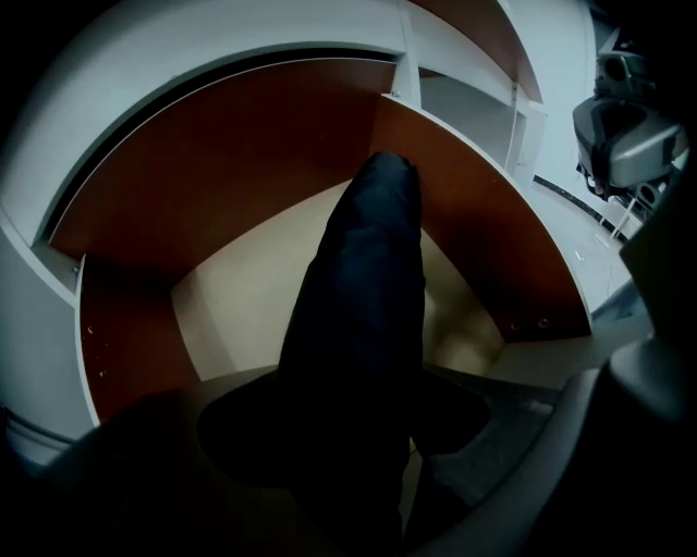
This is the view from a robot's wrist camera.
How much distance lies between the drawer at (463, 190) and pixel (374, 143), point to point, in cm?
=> Roughly 11.0 cm.
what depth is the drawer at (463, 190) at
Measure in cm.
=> I'd say 11.0 cm.
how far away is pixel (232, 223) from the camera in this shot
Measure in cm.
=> Maybe 14.0 cm.
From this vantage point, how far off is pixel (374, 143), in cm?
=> 15.0 cm from the camera.
